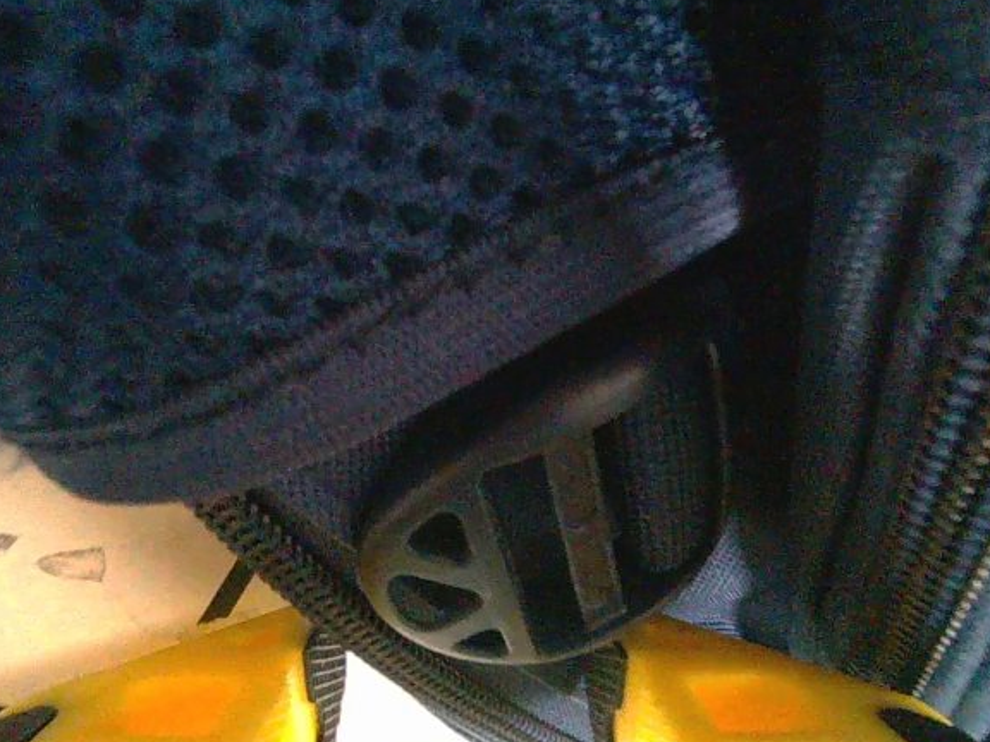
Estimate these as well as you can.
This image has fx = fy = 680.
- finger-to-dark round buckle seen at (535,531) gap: 3.6 cm
